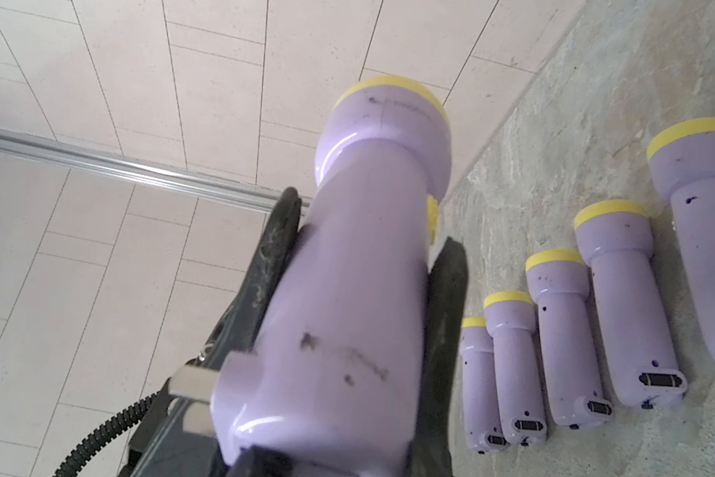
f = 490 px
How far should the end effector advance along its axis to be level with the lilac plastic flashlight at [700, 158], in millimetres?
roughly 193 millimetres
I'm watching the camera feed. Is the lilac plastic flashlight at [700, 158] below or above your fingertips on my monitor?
above
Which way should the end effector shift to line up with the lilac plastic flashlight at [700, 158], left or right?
right
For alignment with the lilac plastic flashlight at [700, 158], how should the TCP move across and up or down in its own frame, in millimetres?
right 209 millimetres; down 20 millimetres
